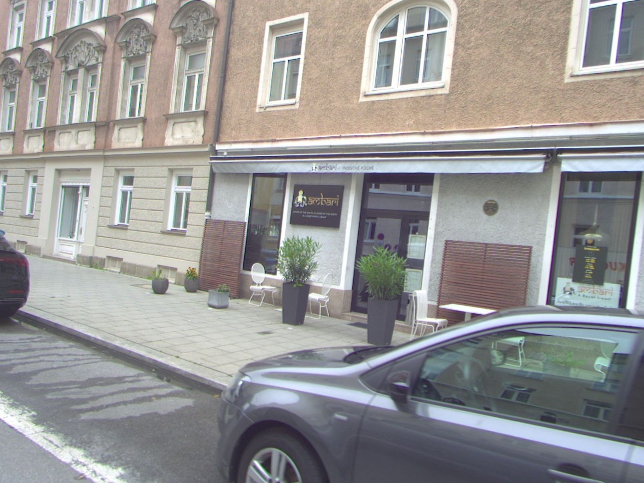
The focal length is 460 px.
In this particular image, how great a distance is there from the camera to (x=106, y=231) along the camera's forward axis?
15.1 metres

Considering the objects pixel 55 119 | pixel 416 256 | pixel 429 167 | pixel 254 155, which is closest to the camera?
pixel 429 167

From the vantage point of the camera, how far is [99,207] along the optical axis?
15.4 m

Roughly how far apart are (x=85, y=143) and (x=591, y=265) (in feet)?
51.5

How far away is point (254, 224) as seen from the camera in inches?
464

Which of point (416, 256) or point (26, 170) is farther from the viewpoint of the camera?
point (26, 170)

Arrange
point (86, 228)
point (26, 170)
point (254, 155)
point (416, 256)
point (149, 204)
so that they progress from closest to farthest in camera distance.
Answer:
point (416, 256)
point (254, 155)
point (149, 204)
point (86, 228)
point (26, 170)

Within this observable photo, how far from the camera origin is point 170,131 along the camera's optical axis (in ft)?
44.6

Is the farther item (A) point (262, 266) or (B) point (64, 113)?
(B) point (64, 113)

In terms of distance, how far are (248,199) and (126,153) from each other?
538 centimetres

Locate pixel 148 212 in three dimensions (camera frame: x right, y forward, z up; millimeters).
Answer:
(-5249, 13912, 831)

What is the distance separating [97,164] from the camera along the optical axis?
15.6 m

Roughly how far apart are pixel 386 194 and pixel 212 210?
473cm

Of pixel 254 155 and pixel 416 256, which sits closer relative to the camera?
pixel 416 256

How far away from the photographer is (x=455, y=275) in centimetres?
856

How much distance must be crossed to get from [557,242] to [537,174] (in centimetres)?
118

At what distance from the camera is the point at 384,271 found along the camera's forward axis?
24.9ft

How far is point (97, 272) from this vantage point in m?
14.1

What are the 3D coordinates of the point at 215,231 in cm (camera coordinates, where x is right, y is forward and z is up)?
(-275, 1188, 24)

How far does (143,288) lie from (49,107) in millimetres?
10601

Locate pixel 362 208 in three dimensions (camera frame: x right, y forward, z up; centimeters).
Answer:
(91, 1025, 70)

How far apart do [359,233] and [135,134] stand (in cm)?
864

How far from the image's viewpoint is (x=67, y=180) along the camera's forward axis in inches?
673
